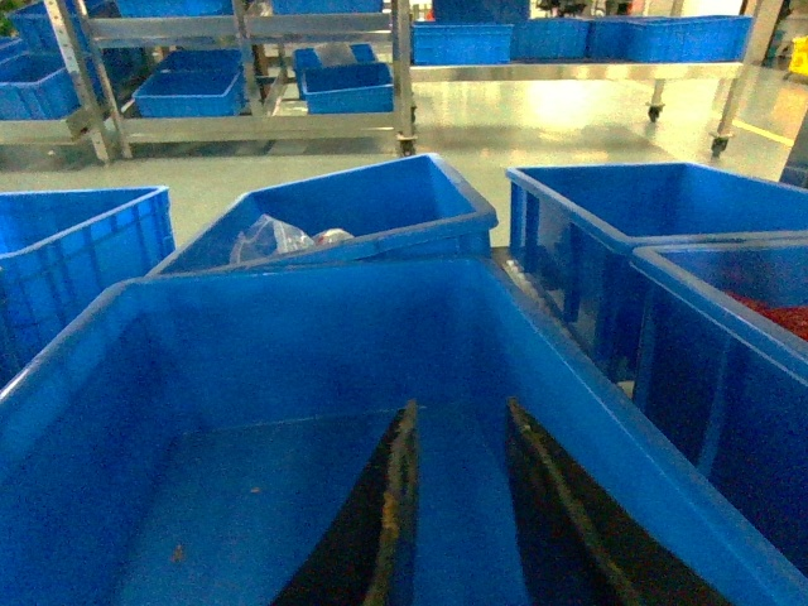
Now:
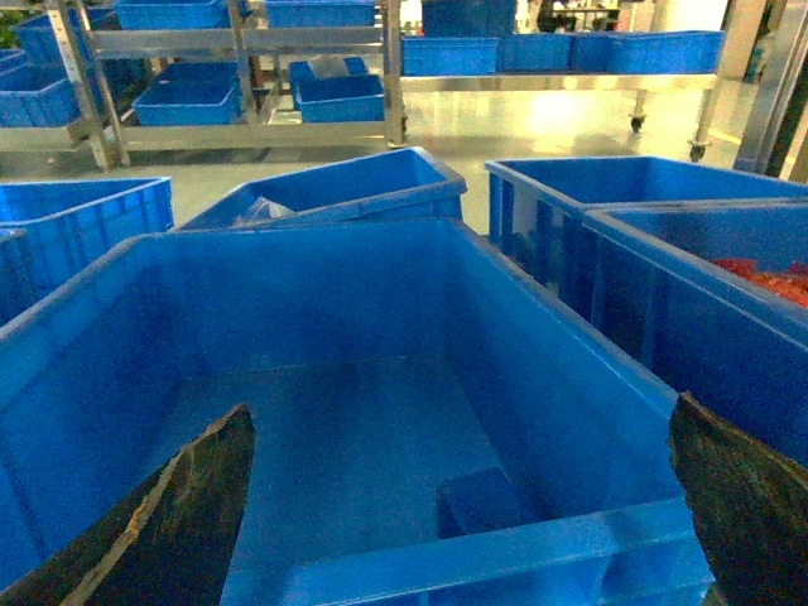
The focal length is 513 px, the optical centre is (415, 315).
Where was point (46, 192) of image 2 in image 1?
[36, 202]
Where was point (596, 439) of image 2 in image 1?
out of view
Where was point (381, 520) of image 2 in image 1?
out of view
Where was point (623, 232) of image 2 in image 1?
[682, 283]
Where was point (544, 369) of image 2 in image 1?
[614, 494]
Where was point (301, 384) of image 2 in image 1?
[310, 444]
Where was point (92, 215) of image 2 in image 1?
[80, 238]
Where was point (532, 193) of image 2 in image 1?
[563, 214]
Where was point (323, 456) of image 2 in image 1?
hidden
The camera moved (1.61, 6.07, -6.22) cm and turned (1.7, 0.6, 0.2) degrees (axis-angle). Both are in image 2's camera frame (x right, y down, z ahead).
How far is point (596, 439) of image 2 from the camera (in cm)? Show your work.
Match in image 1: out of view, so can't triangulate
Depth by eye ≈ 25.1 cm
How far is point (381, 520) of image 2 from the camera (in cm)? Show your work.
Match in image 1: out of view, so can't triangulate
Depth by eye ≈ 35.8 cm
